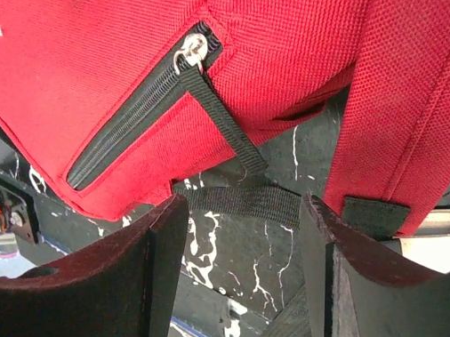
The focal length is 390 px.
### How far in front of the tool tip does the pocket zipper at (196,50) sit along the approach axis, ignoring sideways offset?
3.2 cm

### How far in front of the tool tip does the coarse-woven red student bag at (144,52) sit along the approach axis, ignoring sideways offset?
4.3 cm

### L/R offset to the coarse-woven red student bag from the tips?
3.7 cm to the left

